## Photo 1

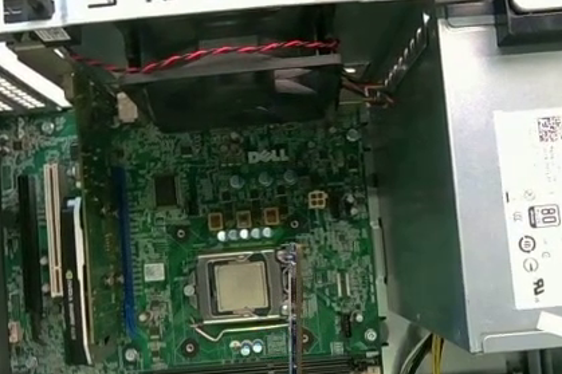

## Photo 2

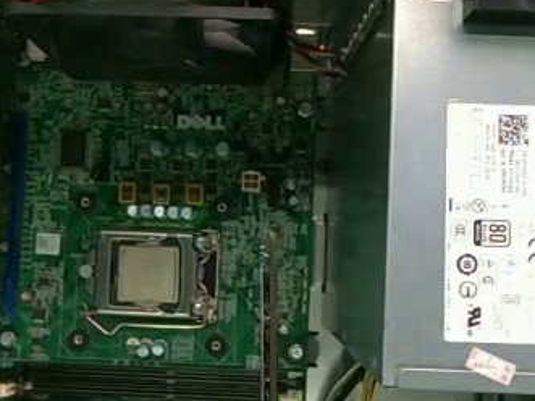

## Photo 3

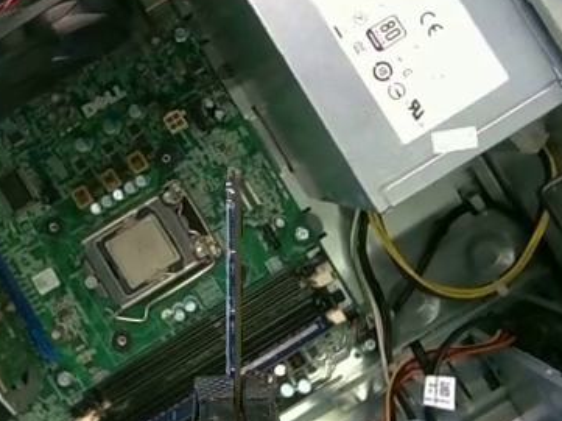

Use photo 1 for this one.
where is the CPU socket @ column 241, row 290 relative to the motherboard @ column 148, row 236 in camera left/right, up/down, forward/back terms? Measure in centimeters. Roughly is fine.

right by 6, down by 3 and back by 1

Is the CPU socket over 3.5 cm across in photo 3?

Yep.

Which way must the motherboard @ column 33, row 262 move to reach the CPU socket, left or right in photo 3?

right

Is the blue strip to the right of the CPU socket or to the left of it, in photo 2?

left

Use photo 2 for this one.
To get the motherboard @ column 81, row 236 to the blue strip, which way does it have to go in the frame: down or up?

up

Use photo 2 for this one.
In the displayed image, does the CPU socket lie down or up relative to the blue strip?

down

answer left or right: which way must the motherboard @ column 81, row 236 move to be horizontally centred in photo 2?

right

